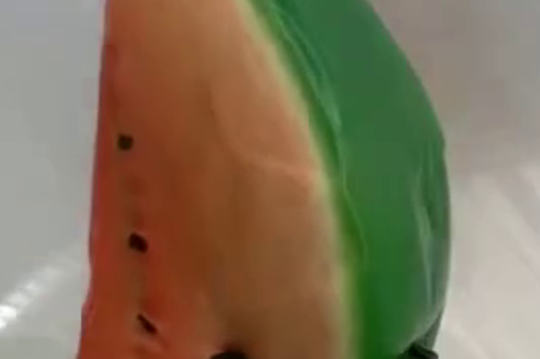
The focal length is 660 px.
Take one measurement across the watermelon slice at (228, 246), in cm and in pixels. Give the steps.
Actual size ~ 6.0 cm
Edges: (92, 232), (446, 269)
Size in the image = sqrt((446 - 92)**2 + (269 - 232)**2) = 356 px
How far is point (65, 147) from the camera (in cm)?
16.2
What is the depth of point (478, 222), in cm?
13.8
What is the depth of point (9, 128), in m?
0.164
